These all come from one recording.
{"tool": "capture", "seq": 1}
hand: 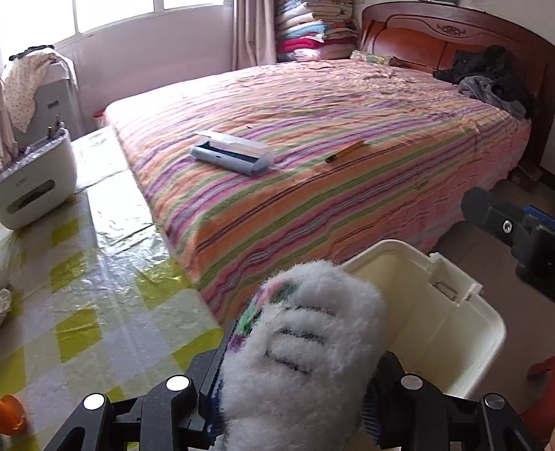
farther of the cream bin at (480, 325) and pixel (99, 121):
Pixel (99, 121)
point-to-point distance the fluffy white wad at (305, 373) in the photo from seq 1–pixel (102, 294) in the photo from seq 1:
11.2 inches
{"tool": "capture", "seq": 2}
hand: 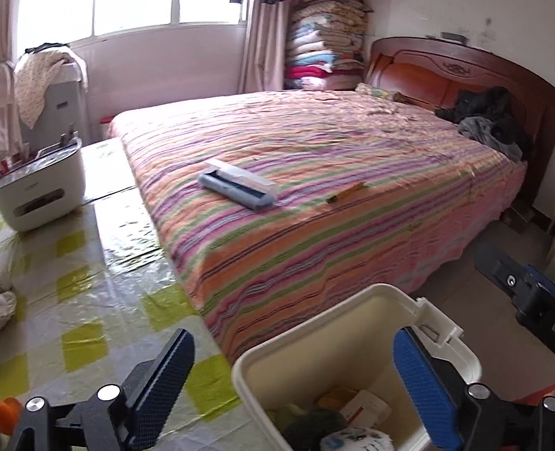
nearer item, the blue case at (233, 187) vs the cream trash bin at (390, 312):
The cream trash bin
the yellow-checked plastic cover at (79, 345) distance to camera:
9.3 inches
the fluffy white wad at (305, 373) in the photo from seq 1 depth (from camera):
2.8 inches
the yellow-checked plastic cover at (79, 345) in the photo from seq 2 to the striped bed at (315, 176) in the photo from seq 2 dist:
19.5 inches
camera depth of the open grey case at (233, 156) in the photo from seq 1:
17.5 inches
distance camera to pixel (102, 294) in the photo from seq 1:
10.6 inches
